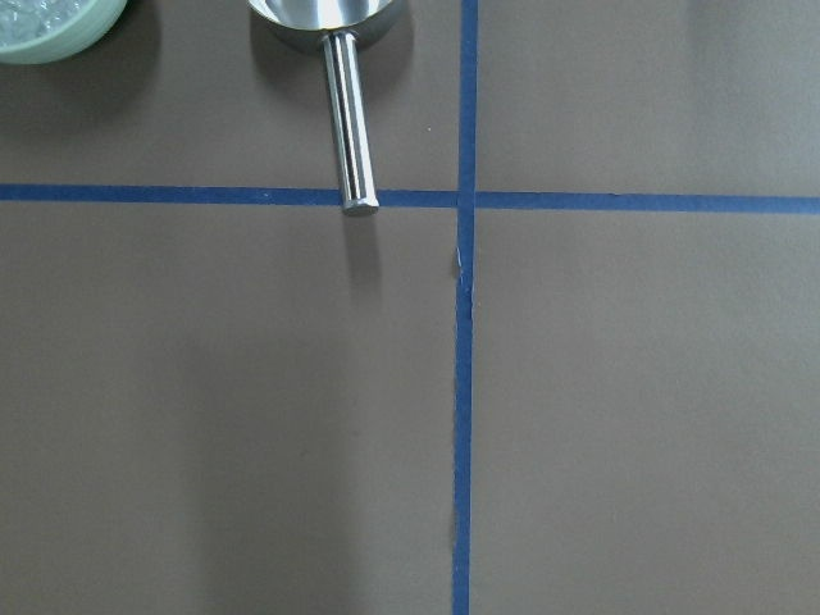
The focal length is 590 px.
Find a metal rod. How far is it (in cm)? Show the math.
Pixel: (360, 201)
Endpoints: (337, 32), (362, 215)
Size in pixels = √((362 − 337)² + (215 − 32)²) = 185 px
True size ≈ 9.7 cm
Depth = focal length × true size / size in pixels = 590 × 9.7 / 185 = 30.9 cm
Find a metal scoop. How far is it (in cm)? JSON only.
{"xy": [335, 26], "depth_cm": 30.0}
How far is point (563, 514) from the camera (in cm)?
34.4
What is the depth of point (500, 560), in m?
0.34
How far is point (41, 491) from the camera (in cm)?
34.3
